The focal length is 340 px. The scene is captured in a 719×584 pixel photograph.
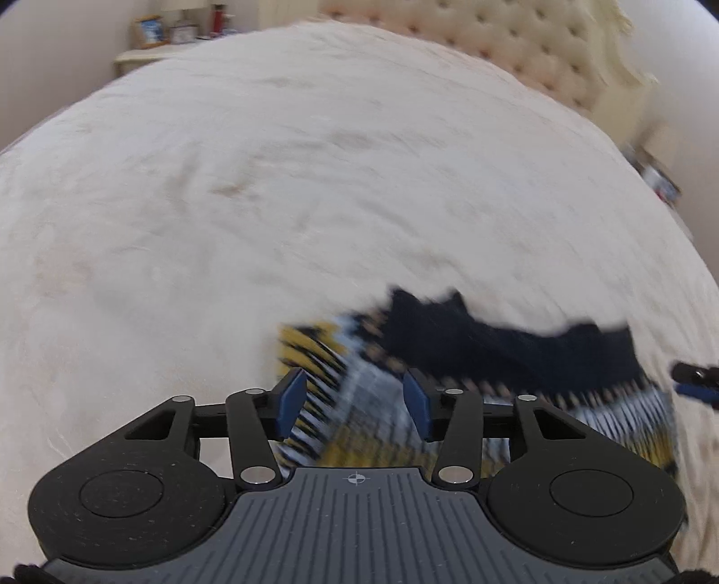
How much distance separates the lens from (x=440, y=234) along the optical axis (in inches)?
13.99

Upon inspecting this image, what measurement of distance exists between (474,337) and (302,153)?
0.29 m

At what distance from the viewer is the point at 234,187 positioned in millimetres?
322

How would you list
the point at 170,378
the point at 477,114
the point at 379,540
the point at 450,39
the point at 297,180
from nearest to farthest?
1. the point at 379,540
2. the point at 170,378
3. the point at 297,180
4. the point at 477,114
5. the point at 450,39

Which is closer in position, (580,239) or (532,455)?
(532,455)

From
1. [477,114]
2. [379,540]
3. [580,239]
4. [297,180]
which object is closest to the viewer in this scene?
[379,540]

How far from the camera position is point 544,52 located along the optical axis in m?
0.91

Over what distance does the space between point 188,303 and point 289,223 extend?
0.412ft

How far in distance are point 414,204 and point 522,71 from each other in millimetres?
1164

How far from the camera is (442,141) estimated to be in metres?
0.50

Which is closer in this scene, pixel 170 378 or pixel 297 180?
pixel 170 378

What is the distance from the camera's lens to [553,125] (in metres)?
0.77

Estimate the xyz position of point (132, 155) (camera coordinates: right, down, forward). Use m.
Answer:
(-0.274, -0.176, 0.311)

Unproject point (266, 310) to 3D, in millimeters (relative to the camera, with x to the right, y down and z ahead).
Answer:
(-70, 7, 249)

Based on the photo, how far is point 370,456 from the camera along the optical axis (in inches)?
7.46

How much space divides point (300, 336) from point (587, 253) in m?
0.44

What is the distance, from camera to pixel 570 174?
0.61 m

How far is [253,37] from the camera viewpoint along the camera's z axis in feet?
2.19

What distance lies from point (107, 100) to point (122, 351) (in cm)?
49.8

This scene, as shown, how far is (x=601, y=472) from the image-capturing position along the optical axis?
0.170ft

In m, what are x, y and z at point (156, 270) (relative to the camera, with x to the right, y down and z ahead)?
(-0.168, -0.026, 0.241)

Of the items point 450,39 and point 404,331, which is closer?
point 404,331

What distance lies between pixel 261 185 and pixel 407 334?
0.22 meters
